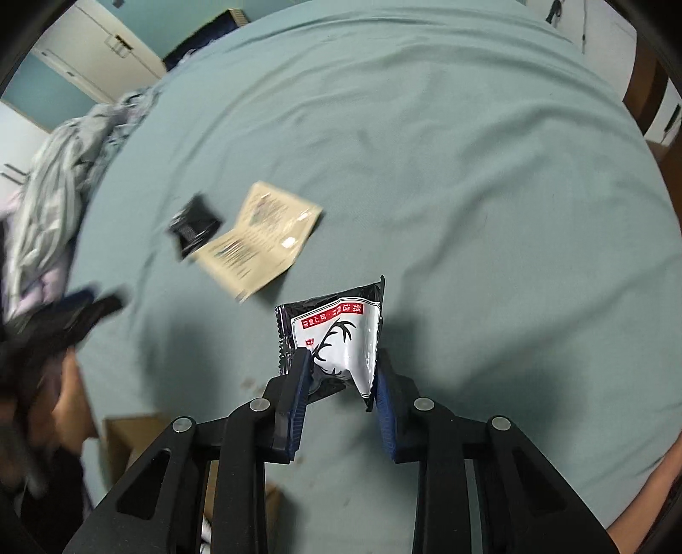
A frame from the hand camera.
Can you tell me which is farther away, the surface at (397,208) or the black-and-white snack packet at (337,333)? surface at (397,208)
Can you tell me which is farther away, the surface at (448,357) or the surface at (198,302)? surface at (198,302)
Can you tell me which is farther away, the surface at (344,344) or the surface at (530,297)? surface at (530,297)
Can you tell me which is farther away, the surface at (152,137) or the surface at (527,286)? surface at (152,137)
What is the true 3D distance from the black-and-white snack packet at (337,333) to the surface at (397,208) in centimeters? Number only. 12.2
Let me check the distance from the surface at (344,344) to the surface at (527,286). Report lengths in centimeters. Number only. 13.6
